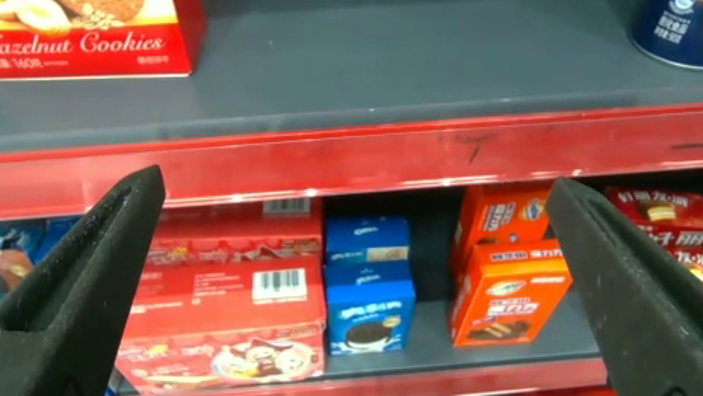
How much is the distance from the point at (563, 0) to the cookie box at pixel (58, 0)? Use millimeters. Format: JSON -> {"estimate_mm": 350}
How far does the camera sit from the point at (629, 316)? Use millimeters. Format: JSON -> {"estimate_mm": 96}
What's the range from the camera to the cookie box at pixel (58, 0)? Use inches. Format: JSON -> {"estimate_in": 11.1}
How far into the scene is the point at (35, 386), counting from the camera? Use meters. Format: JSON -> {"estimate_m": 0.067}
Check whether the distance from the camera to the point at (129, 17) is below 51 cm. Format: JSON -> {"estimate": true}
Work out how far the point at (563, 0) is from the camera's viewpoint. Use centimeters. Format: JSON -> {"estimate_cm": 38.7}
